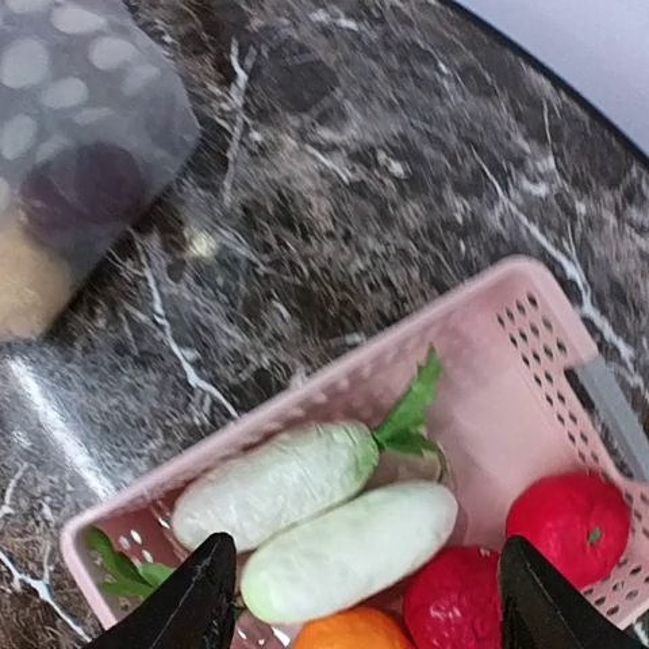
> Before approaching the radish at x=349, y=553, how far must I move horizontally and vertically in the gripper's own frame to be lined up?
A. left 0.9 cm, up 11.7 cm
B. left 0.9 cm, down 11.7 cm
B
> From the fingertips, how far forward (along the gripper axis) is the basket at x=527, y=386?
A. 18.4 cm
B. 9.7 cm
A
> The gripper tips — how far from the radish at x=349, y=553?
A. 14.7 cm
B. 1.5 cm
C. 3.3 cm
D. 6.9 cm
A
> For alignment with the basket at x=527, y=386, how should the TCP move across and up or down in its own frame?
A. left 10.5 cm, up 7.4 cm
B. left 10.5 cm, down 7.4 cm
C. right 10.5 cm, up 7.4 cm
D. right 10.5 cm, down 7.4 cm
D
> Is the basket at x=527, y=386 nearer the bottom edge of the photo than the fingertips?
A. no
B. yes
A
